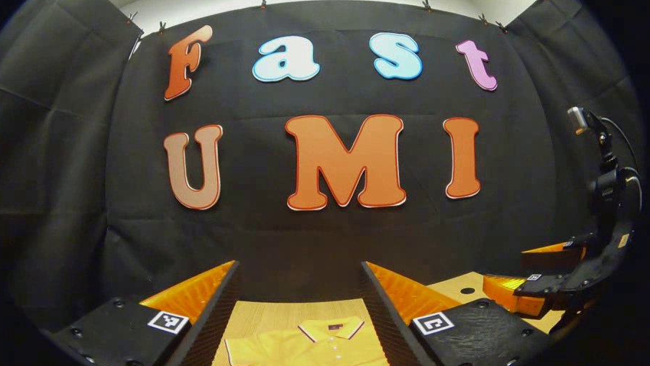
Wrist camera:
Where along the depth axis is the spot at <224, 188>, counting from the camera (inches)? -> Around 26.1 in.
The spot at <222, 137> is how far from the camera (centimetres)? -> 66.8 cm, roughly.
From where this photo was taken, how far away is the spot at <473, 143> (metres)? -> Approximately 0.700 m.
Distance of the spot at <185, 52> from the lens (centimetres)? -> It's roughly 69.5 cm from the lens.
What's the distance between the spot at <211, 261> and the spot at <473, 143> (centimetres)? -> Looks like 101.5 cm.
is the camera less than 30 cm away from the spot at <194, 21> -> No
